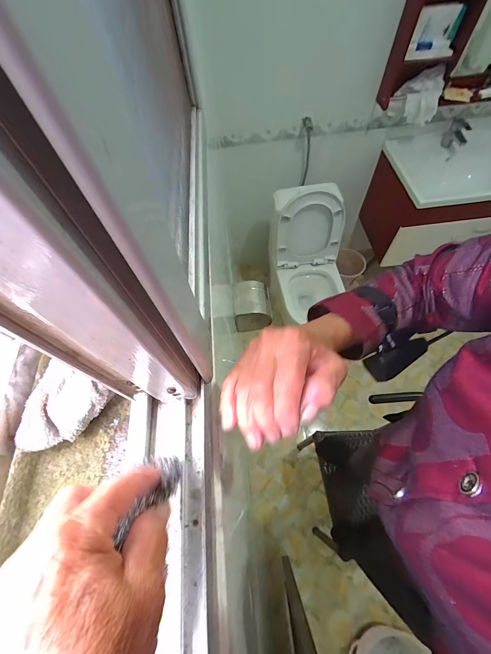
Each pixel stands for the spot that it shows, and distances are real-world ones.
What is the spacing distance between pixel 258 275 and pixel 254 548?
1.709 meters

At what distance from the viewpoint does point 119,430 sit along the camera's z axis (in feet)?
0.876

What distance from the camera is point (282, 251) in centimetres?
155.3

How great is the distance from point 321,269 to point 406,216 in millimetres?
498

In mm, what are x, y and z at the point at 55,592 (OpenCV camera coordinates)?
(-69, 97, 101)

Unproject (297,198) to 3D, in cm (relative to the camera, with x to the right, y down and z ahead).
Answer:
(26.0, -63.8, 136.4)

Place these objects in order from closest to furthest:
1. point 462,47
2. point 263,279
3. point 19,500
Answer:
point 19,500 < point 462,47 < point 263,279

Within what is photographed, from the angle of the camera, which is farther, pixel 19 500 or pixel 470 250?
pixel 470 250

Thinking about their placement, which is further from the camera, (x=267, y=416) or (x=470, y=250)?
(x=470, y=250)

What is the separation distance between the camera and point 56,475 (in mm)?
256

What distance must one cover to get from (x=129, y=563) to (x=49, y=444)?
0.581ft

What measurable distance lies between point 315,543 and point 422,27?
2.203 m

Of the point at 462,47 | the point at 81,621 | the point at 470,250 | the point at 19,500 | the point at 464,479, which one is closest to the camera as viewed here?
the point at 81,621

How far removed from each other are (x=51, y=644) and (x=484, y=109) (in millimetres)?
2164

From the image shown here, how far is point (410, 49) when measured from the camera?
109.6 cm

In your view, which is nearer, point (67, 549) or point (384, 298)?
point (67, 549)

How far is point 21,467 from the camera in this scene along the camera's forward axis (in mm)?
263

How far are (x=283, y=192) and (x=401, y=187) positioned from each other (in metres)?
0.627

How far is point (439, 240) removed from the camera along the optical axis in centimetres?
154.7

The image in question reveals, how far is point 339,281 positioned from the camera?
1757mm

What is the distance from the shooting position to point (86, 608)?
10.0 centimetres

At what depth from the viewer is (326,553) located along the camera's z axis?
1297 millimetres

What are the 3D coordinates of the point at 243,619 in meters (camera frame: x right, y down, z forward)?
(-0.010, 1.228, 1.150)
